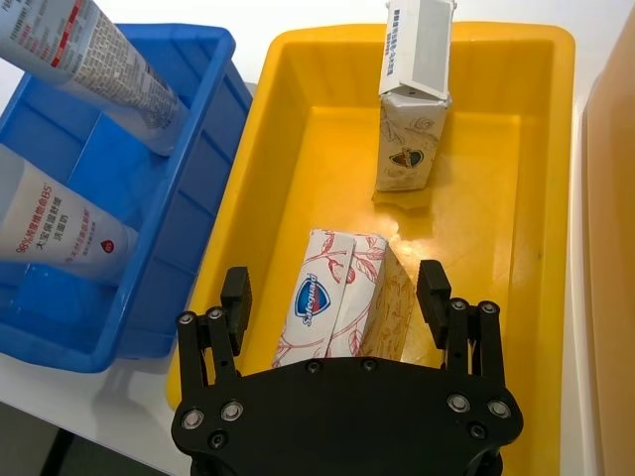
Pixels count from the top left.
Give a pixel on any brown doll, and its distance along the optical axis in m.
brown doll not found

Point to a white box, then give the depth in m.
<418, 46>, 0.18 metres

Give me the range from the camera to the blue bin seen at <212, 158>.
0.29 metres

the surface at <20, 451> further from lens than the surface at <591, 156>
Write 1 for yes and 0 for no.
1

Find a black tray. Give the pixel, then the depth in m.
black tray not found

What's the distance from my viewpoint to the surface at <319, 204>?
0.29 metres

